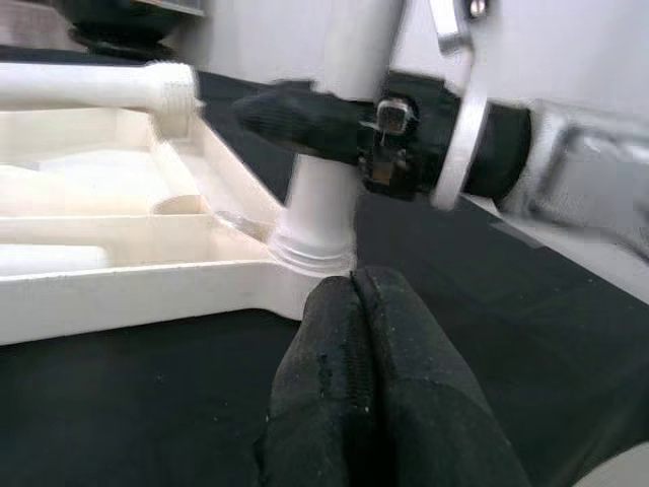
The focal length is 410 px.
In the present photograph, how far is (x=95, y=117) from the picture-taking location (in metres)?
0.343

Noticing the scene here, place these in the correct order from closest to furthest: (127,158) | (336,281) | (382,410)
(382,410) → (336,281) → (127,158)

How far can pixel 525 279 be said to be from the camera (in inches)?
16.29

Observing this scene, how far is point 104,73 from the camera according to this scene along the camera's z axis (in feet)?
1.138

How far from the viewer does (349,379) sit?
6.1cm

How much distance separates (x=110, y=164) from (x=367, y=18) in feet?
0.832

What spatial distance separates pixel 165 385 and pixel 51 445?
0.046 meters

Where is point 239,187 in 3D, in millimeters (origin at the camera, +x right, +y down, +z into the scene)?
(-74, -50, 334)

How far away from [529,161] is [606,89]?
0.382 meters

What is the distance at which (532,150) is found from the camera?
0.566 ft

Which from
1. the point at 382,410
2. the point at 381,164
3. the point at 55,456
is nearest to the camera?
the point at 382,410

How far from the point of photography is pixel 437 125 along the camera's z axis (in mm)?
177

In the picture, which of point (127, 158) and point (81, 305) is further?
point (127, 158)

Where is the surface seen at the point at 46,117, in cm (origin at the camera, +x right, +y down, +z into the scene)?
(-22.5, -10.5, 31.9)

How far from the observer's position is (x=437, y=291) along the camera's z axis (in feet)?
1.120

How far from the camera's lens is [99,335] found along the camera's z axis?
19.4 centimetres

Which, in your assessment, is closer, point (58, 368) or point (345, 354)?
point (345, 354)

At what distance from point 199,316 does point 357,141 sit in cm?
12.5

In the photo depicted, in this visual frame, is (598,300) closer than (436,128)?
No

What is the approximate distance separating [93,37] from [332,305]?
1.049m

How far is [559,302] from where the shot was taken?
1.278 feet

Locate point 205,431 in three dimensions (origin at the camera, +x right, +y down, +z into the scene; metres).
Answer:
(-0.053, 0.077, 0.172)

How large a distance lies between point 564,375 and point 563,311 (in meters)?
0.102
